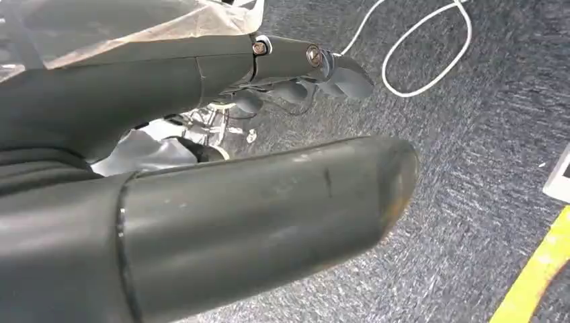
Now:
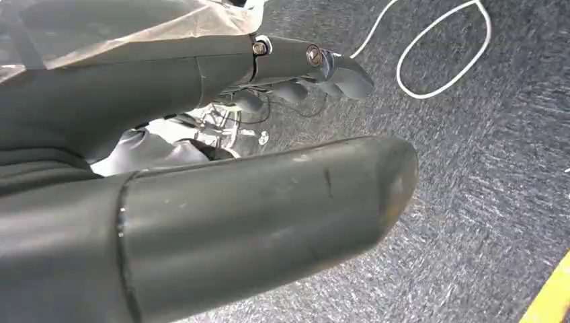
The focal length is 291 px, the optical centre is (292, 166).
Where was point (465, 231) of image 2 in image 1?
[447, 224]
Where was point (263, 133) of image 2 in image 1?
[251, 131]
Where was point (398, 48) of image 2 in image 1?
[383, 47]
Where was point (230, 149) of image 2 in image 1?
[218, 146]
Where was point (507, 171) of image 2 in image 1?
[486, 166]
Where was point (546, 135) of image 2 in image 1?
[522, 132]
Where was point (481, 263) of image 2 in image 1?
[462, 255]
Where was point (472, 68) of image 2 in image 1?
[454, 68]
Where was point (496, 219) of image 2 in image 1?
[476, 212]
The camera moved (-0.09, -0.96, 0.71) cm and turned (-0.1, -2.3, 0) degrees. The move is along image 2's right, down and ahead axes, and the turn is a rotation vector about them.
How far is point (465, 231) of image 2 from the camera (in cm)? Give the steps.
In image 1: (447, 224)
Lens distortion: small
Without the rotation = (447, 224) rotated by (0.1, 2.3, 0) degrees = (462, 225)
Shift in y = 225 - 231 = -6 px, too small to triangulate
Depth by eye ~ 54.2 cm
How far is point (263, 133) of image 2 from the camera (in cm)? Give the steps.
In image 1: (251, 131)
Lens distortion: small
Without the rotation = (251, 131) rotated by (0.1, 2.3, 0) degrees = (263, 131)
Shift in y = 131 - 133 = -2 px, too small to triangulate
Depth by eye ~ 100.9 cm
